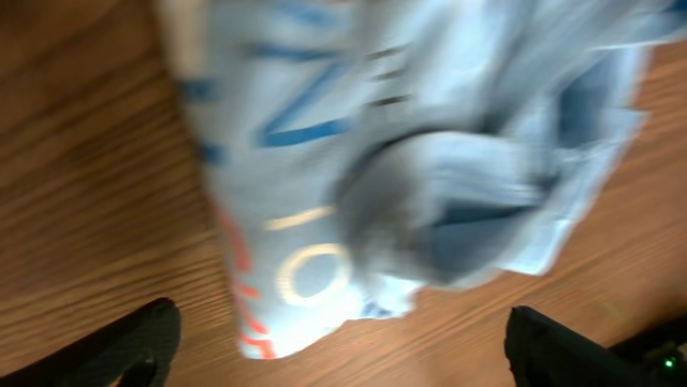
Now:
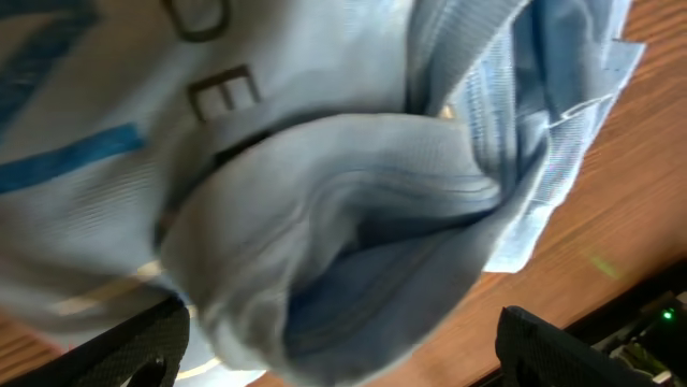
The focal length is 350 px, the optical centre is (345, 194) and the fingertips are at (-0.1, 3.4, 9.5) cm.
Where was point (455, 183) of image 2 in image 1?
[509, 183]
